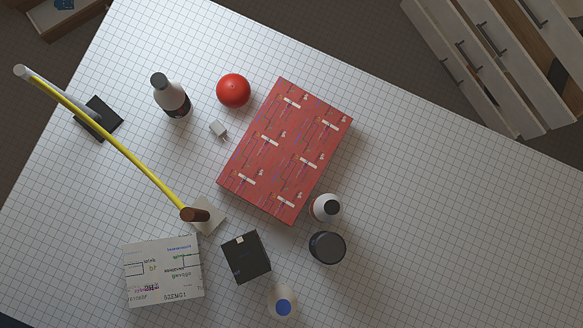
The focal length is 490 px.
**Question:** Can you tell how far the box at [246, 257] is from the camera?
A: 152.2 cm
B: 88.5 cm
**Answer:** B: 88.5 cm

**Question:** Can you tell how far the spot at [457, 128] is from the camera?
A: 114.7 cm
B: 55.2 cm
**Answer:** A: 114.7 cm

**Question:** Can you tell how far the spot at [228, 164] is from the camera?
A: 496.9 cm
B: 105.2 cm
C: 228.7 cm
D: 48.4 cm
**Answer:** B: 105.2 cm

**Question:** Can you tell how far the spot at [33, 55] is from the camera?
A: 375.2 cm
B: 202.8 cm
**Answer:** B: 202.8 cm

**Question:** Can you tell how far the bottle at [282, 300] is from the camera?
A: 93.4 cm
B: 51.1 cm
**Answer:** A: 93.4 cm

**Question:** Can you tell how far the spot at [338, 48] is from the camera?
A: 103.0 cm
B: 300.9 cm
C: 210.5 cm
D: 147.2 cm
**Answer:** C: 210.5 cm

